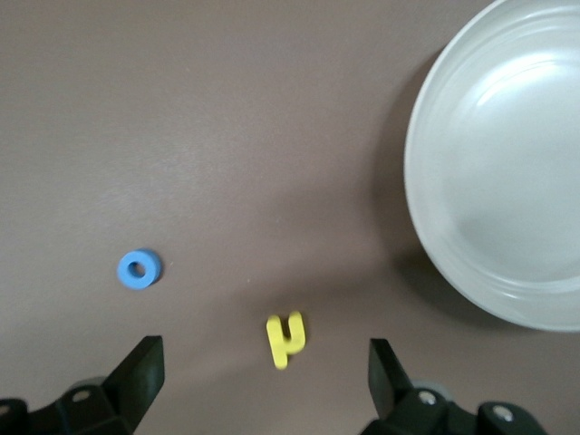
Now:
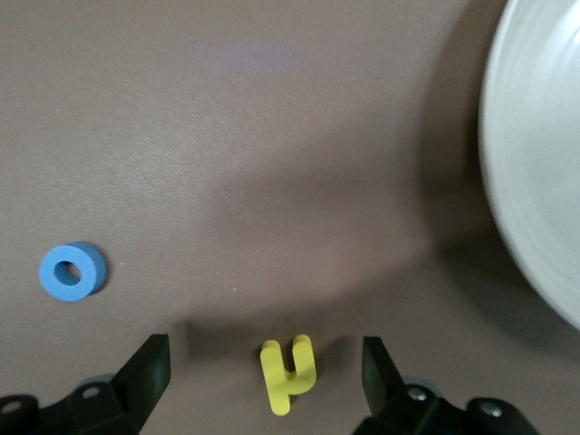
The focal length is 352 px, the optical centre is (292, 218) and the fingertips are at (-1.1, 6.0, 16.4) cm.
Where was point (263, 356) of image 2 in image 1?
[268, 327]
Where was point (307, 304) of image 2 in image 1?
[298, 290]
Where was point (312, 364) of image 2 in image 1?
[302, 332]
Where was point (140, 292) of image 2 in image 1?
[183, 283]
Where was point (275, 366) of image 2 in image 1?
[276, 333]
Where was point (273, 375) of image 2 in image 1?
[275, 340]
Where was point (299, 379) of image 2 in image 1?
[293, 342]
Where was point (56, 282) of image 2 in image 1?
[128, 276]
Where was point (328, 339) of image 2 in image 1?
[313, 314]
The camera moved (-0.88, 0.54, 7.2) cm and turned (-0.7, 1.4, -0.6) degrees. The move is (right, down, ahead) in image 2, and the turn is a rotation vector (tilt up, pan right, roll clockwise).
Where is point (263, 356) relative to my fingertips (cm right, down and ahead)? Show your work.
Same point in image 1: (268, 327)
Lens distortion: small
With the camera's turn undone = (268, 327) rotated by (0.7, -1.4, 0.6) degrees = (258, 322)
Shift in y = 322 - 356 = -34 px
Pixels from centre = 322 - 218 = 104 px
Depth = (focal length * move down - pixels from centre * move ahead) / shift = (352 * 0.54 - 104 * 7.2) / (-34) = (190.08 - 748.8) / (-34) = -558.72 / (-34) = 16.4 cm
Right of the camera = (x - centre x) * depth / focal length = (263 - 292) * 16.4 / 352 = -1.4 cm
Down from the camera = (y - centre y) * depth / focal length = (356 - 218) * 16.4 / 352 = 6.4 cm
Offset = (right, down, depth) - fingertips = (-1.4, 6.4, 16.4) - (-1.1, 6.0, 16.4) = (-0.3, 0.4, 0.0) cm
Is that point where the fingertips would close? yes
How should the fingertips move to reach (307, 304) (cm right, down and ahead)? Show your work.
Same point in image 1: (298, 290)
Lens distortion: small
With the camera's turn undone = (298, 290) rotated by (0.7, -1.4, 0.6) degrees = (289, 286)
Shift in x = 289 - 307 = -18 px
Pixels from centre = 289 - 292 = -3 px
Depth = (focal length * move right - pixels from centre * move ahead) / shift = (352 * (-0.88) - (-3) * 7.2) / (-18) = (-309.76 - (-21.6)) / (-18) = -288.16 / (-18) = 16.0 cm
Right of the camera = (x - centre x) * depth / focal length = (307 - 292) * 16.0 / 352 = 0.7 cm
Down from the camera = (y - centre y) * depth / focal length = (304 - 218) * 16.0 / 352 = 3.9 cm
Offset = (right, down, depth) - fingertips = (0.7, 3.9, 16.0) - (-1.1, 6.0, 16.4) = (1.8, -2.1, -0.4) cm
Is that point where the fingertips would close? no
